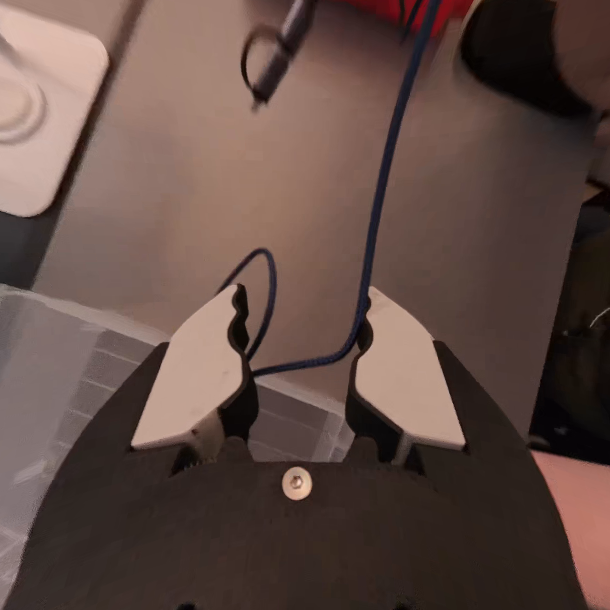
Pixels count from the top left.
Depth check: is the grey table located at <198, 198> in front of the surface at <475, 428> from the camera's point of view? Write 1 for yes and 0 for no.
0

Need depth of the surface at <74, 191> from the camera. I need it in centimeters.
Approximately 28.7 cm

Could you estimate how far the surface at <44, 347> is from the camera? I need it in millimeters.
Approximately 273 mm

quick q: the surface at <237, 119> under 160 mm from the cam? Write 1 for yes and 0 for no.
0

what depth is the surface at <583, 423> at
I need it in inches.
Approximately 15.3 in

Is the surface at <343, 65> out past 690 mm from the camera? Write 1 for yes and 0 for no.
0

